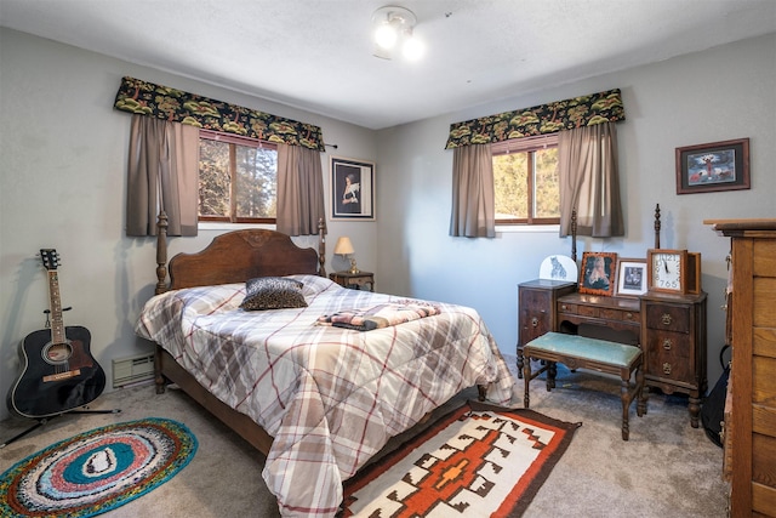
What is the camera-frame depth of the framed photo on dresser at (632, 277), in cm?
308.6
